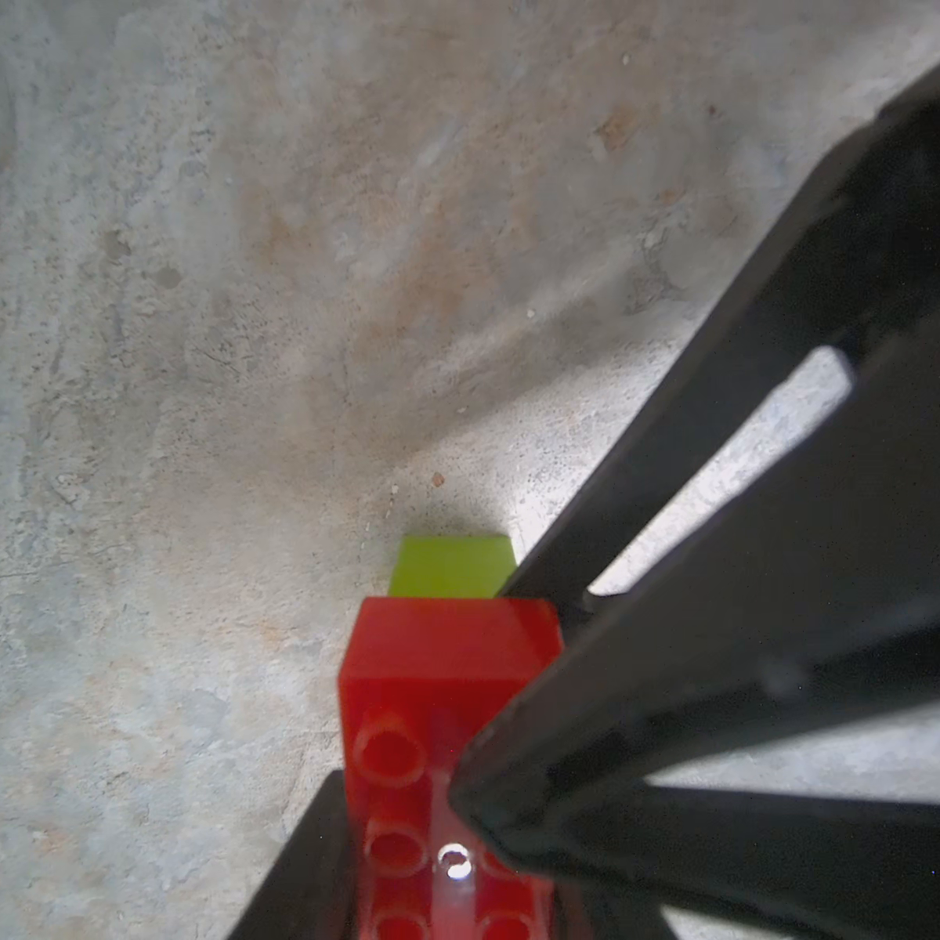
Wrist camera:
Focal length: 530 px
To be aimed dead at the red lego brick, I should move in my camera view up.
